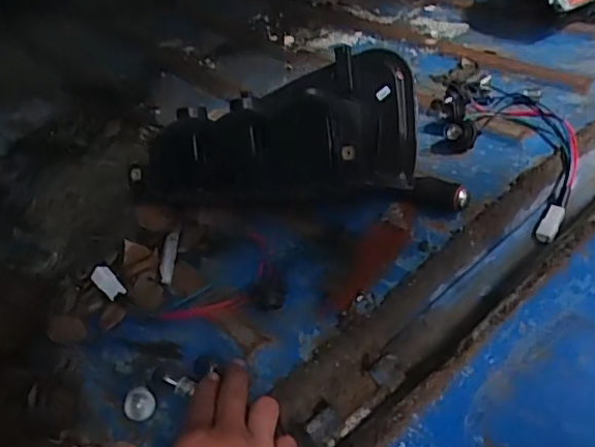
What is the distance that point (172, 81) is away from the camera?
962 mm

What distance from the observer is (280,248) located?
0.61m

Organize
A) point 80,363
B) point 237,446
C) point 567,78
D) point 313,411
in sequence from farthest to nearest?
point 567,78 > point 80,363 > point 313,411 > point 237,446

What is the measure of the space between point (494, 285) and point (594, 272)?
0.09m

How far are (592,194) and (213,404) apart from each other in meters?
0.47

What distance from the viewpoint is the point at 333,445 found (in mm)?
476

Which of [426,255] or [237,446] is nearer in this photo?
[237,446]

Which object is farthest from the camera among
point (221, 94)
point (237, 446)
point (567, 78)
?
point (221, 94)

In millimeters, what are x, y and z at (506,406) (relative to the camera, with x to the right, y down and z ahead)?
(168, 147, 477)

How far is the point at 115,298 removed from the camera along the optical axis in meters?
0.58

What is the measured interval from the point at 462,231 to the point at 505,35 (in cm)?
41.0

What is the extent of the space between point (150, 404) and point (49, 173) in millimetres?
467

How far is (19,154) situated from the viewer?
34.27 inches

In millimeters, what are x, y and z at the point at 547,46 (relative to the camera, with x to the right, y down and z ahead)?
(337, -238, 796)

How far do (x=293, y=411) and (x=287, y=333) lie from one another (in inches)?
2.71

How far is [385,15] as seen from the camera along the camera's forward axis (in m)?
1.00

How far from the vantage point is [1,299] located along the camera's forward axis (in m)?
0.62

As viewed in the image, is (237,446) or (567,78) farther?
(567,78)

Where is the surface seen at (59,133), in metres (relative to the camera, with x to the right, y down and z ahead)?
(-0.352, -0.132, 0.877)

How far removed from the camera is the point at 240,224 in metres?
0.63

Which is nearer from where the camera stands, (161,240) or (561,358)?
(561,358)

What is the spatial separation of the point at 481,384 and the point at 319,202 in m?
0.23

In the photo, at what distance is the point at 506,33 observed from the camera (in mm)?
848
